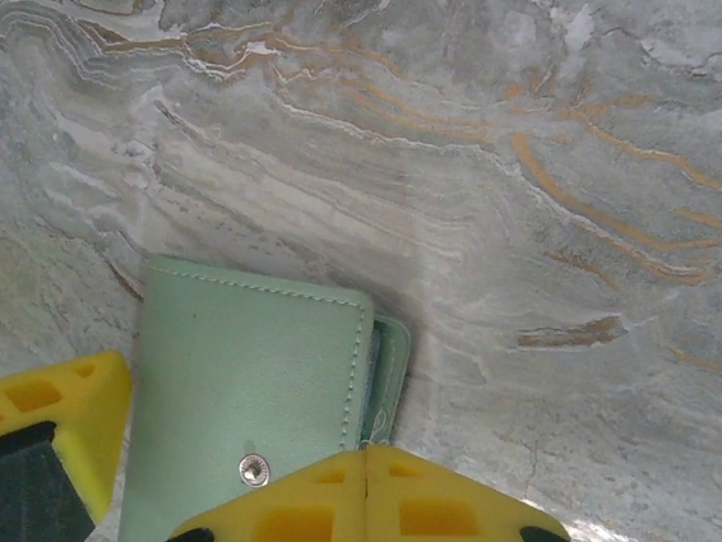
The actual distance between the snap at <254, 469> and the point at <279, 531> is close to 2.0 inches.
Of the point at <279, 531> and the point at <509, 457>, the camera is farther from the point at <509, 457>.
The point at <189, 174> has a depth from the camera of 6.1 inches.
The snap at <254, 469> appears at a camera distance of 4.7 inches.
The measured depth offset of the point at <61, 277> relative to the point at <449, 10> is 2.0 inches.
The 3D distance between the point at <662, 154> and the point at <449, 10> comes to 2.4 inches.
